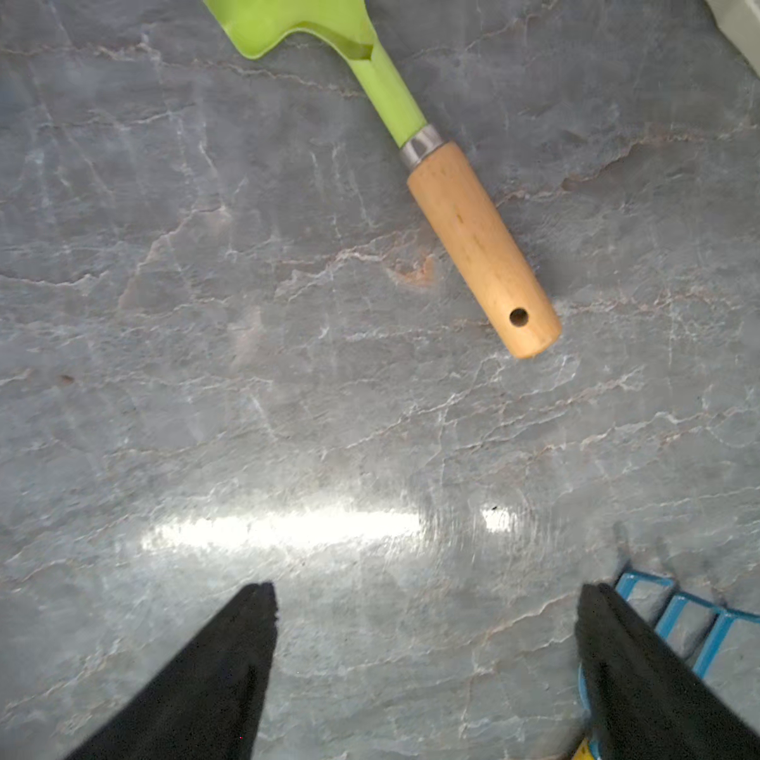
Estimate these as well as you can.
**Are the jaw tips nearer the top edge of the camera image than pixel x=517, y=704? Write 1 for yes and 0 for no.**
1

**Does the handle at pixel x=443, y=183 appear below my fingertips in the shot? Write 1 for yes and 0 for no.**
0

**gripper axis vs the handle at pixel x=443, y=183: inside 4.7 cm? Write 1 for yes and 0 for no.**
0

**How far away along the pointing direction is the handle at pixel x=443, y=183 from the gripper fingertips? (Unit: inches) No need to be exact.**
4 in

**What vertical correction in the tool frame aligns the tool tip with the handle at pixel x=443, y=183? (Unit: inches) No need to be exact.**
up: 3 in

